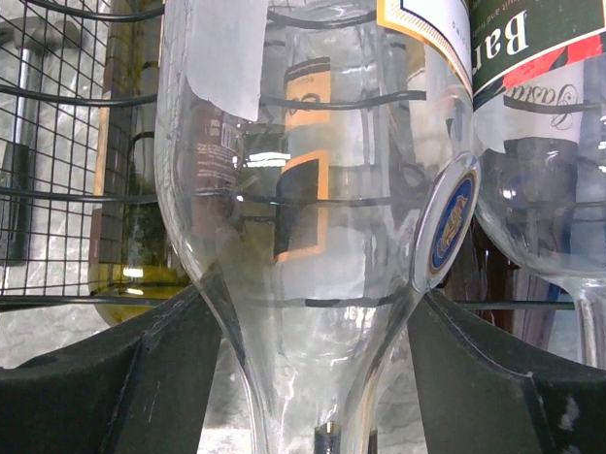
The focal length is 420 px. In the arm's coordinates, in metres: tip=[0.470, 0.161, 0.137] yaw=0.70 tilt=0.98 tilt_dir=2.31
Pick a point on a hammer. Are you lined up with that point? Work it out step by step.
Hammer: at (36, 36)
Where the gripper would land if lowered vertically: (314, 283)
Error right in the image ≈ -0.199 m
Error up in the image ≈ 0.163 m
Image right, in the arm's axes = (cos(yaw), sin(yaw)) = (cos(0.70), sin(0.70)) = (0.765, 0.644)
Image up, in the arm's axes = (-sin(yaw), cos(yaw)) = (-0.644, 0.765)
Move = error right × image right + error up × image up = -0.199 × (0.765, 0.644) + 0.163 × (-0.644, 0.765) = (-0.257, -0.003) m
New position = tip + move = (0.470, 0.161) + (-0.257, -0.003) = (0.213, 0.158) m
Length of the move = √((-0.257)² + (-0.003)²) = 0.257 m
Lined up (within 0.02 m)? 0.257 ≥ 0.02, so no
